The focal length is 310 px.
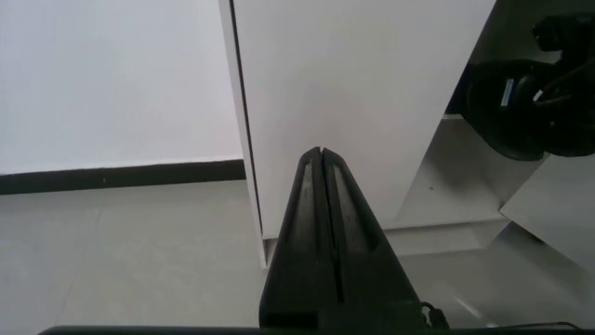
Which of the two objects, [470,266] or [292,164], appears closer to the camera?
[292,164]

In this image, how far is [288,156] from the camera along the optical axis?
438 mm

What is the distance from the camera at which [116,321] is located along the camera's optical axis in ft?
2.01

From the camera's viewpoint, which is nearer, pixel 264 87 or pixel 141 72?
pixel 264 87

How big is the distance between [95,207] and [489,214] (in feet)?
3.19

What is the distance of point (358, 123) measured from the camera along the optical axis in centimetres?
40.7

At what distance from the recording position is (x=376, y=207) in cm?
55.5

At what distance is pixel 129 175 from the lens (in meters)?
0.82

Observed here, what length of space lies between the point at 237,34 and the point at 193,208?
0.60 meters

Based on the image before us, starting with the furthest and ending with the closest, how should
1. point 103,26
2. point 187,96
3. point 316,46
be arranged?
point 187,96 > point 103,26 > point 316,46

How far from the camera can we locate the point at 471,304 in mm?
683

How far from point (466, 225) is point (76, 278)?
0.98 m

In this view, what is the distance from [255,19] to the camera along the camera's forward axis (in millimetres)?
296

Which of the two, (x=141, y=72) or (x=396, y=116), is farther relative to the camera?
(x=141, y=72)

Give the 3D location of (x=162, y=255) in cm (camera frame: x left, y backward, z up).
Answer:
(32.4, -73.5, -20.7)

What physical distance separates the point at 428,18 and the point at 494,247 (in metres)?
0.69

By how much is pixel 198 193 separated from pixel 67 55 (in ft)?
1.39

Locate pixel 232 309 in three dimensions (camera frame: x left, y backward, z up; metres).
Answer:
(0.137, -0.667, -0.308)

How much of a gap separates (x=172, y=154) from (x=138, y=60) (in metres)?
0.26

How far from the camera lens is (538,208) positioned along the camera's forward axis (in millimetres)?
590

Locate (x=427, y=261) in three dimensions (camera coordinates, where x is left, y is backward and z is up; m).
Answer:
(-0.333, -0.744, -0.224)

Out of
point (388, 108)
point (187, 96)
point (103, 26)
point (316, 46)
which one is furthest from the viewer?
point (187, 96)

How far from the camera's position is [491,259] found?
74.9 centimetres
